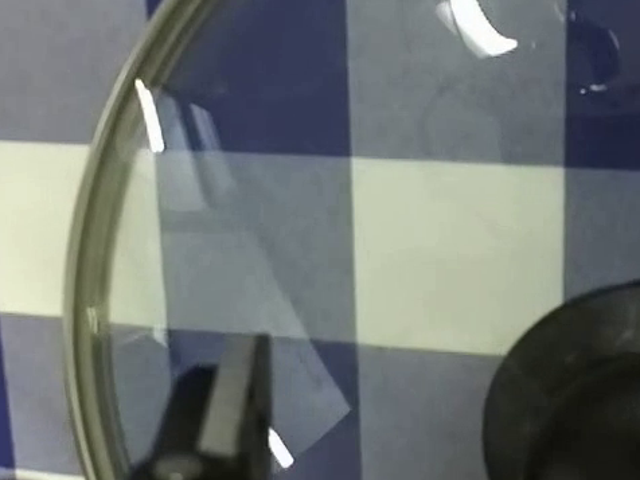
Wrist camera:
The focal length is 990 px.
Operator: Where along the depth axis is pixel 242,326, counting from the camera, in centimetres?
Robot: 22.2 centimetres
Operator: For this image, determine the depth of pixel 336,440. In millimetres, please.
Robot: 222 millimetres
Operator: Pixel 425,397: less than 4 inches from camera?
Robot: No
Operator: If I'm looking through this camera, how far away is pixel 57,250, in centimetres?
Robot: 23.3 centimetres
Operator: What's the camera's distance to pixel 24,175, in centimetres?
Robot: 23.1 centimetres
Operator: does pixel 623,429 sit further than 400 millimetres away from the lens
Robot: No
